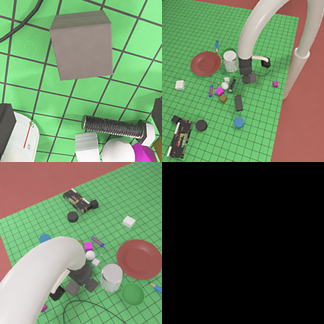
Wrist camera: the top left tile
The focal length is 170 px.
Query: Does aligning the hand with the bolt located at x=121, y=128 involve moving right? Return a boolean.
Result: True
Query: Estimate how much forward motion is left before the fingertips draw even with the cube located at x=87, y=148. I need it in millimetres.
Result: 34 mm.
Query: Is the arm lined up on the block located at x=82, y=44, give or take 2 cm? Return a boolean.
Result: False
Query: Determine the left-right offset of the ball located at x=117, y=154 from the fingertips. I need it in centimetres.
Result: 3.6 cm to the right.
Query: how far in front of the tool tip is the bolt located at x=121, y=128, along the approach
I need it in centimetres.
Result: 4.0 cm.
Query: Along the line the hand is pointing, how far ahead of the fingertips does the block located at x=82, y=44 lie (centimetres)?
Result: 1.8 cm.
